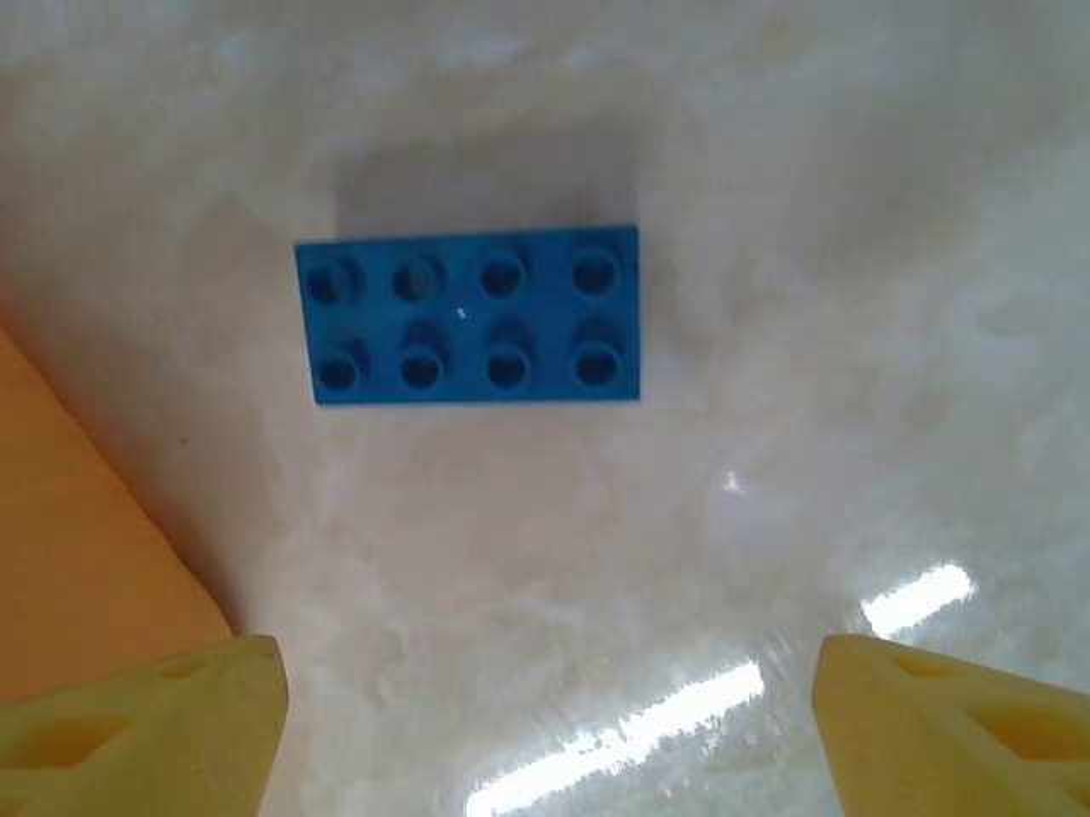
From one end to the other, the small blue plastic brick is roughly 6.2 centimetres.
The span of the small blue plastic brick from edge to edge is 3.1 centimetres.
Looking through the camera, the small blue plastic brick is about 12.2 centimetres away.
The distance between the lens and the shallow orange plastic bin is 13.0 centimetres.
